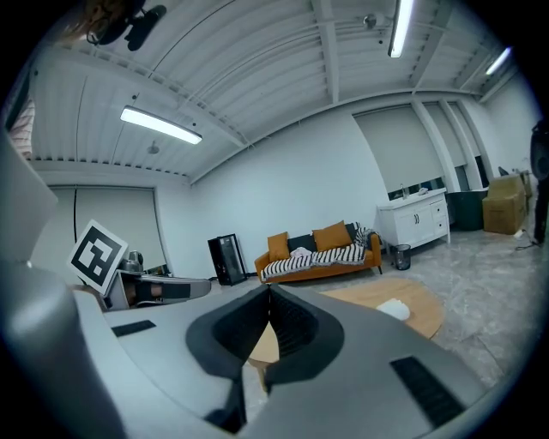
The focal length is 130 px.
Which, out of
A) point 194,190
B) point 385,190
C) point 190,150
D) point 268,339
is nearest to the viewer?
point 268,339

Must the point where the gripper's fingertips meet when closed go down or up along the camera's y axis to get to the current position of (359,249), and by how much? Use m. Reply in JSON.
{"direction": "down", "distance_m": 0.283}

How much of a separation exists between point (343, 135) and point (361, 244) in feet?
6.051

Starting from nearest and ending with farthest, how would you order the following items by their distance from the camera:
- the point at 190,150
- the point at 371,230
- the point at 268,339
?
the point at 268,339 → the point at 371,230 → the point at 190,150

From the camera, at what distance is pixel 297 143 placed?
2135mm

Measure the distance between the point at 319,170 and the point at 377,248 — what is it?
1.485 metres

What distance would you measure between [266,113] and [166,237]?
10.166ft

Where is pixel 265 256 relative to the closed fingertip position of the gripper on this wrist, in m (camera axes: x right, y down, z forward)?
(-0.085, 0.515, 1.956)

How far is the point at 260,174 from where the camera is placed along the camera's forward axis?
2436 millimetres

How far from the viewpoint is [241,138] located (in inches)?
88.41

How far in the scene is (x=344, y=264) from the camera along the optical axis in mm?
1380

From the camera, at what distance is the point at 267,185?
2.400 meters

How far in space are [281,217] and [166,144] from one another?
253.1 cm

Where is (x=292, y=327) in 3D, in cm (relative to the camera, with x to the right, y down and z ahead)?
(1.5, 7.4, 7.6)

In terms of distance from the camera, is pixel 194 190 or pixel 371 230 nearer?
pixel 371 230

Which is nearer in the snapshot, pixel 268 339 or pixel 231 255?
pixel 268 339

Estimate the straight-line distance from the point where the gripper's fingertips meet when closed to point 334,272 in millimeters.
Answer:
1637

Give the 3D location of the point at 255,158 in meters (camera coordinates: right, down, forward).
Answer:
(-0.323, -1.289, 2.454)

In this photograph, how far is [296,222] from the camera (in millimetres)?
2247

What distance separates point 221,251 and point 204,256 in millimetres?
937

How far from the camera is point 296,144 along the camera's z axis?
2142 mm

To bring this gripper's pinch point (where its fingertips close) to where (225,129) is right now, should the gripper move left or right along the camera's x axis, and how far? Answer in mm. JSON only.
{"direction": "left", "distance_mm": 771}

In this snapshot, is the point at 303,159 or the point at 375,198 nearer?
the point at 375,198

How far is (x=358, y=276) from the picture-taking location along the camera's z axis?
1.441 m

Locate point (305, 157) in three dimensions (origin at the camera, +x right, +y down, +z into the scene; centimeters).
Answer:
(60.9, -113.8, 210.3)

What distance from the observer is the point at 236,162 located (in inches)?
103.22

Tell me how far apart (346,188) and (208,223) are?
118.48 inches
